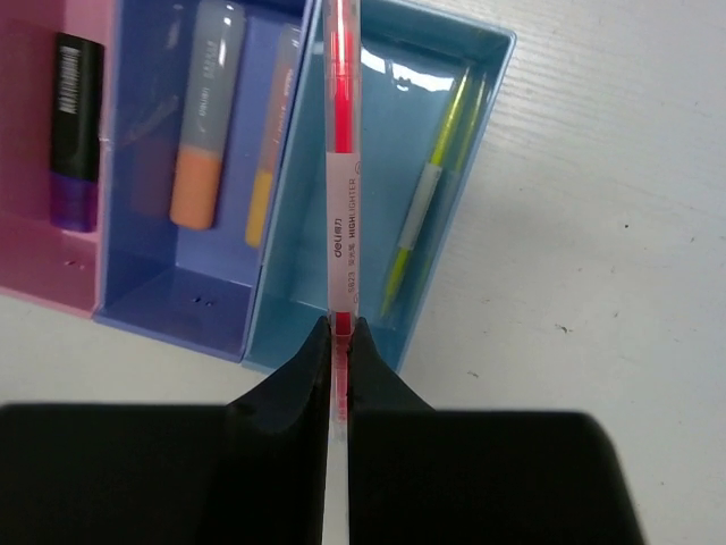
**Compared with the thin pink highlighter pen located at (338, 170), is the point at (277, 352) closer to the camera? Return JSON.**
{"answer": false}

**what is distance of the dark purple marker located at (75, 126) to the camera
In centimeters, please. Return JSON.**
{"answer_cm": 24.1}

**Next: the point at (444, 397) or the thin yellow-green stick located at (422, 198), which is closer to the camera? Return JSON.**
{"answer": "thin yellow-green stick located at (422, 198)"}

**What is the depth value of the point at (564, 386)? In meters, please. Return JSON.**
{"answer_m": 0.283}

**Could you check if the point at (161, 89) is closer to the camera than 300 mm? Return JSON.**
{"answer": true}

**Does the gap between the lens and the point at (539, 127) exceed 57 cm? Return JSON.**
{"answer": false}

